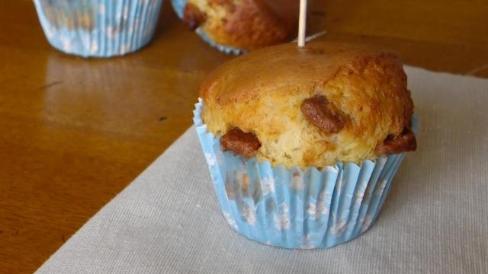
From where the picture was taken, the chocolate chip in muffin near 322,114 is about 310 millimetres away.
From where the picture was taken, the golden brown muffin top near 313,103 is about 311 millimetres away.
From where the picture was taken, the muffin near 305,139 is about 313 millimetres away.
